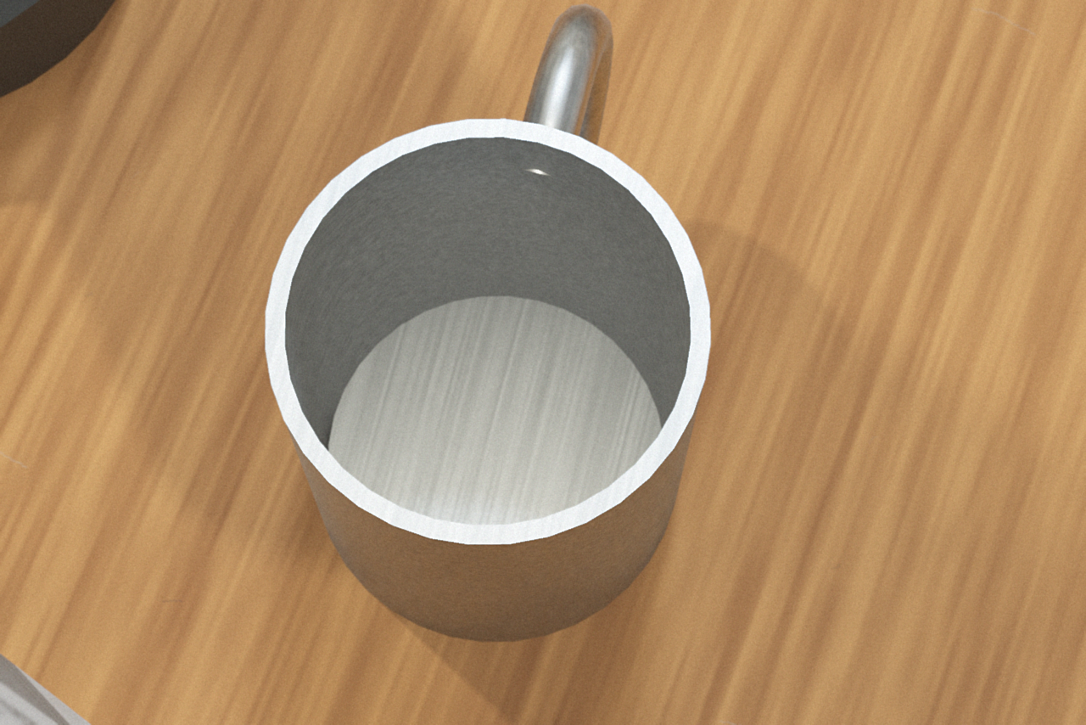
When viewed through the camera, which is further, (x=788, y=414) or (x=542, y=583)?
(x=788, y=414)

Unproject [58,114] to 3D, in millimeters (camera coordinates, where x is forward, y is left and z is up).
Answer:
(483, 97, 50)

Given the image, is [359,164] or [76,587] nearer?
[359,164]

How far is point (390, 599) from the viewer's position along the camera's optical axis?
0.44 meters

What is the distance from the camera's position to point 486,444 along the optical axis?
0.46 meters

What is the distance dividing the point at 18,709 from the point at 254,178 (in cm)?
26.6

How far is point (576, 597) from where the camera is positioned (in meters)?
0.43

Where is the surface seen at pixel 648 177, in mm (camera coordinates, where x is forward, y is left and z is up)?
(479, -21, 37)

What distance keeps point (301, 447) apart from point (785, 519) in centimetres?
12.1

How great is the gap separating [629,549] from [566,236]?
0.185 ft

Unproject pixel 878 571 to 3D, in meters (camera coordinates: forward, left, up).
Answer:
(0.457, -0.063, -0.040)

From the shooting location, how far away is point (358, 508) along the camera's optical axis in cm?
37.4

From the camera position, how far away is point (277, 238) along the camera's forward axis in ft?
1.56

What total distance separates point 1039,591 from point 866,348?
0.186 feet

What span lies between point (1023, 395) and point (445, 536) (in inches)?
5.76

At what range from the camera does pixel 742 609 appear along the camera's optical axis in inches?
17.92

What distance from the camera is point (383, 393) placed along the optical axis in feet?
1.52

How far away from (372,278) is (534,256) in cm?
3.2

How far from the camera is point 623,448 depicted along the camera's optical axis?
46.0 cm

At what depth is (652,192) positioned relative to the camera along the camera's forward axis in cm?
38.6

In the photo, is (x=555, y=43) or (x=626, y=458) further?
(x=626, y=458)
